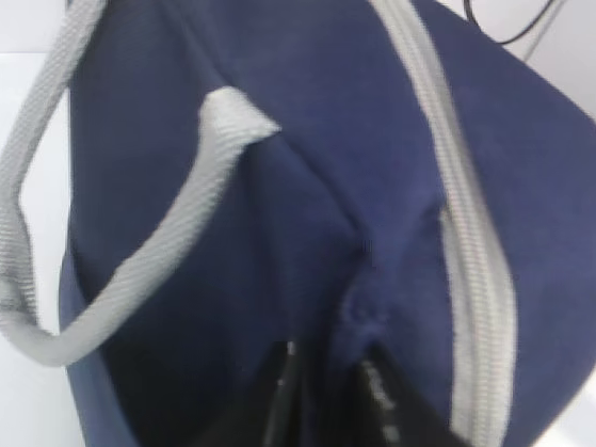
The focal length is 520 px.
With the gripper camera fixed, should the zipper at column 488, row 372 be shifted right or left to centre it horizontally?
left
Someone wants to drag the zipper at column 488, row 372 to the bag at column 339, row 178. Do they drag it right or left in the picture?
left
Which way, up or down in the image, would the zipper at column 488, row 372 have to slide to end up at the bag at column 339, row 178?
up
